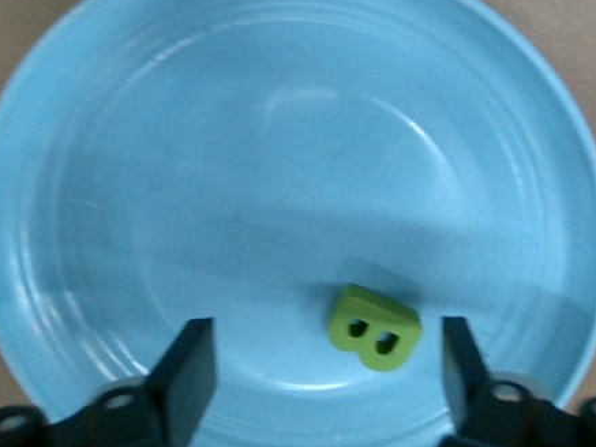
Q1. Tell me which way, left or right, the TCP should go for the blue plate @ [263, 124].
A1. left

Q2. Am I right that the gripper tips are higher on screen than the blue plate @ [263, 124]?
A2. no

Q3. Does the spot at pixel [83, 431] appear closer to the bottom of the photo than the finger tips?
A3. yes

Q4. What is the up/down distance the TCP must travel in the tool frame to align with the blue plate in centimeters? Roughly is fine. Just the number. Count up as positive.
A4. 7

